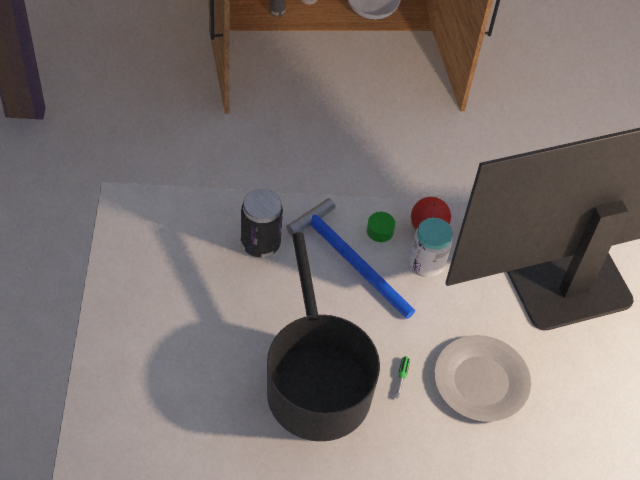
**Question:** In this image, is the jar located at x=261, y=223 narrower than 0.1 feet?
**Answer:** nope

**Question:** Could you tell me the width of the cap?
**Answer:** around 0.2 feet

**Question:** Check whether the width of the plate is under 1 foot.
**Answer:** yep

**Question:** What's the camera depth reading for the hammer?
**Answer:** around 7.4 feet

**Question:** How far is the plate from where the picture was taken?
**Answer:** around 7.0 feet

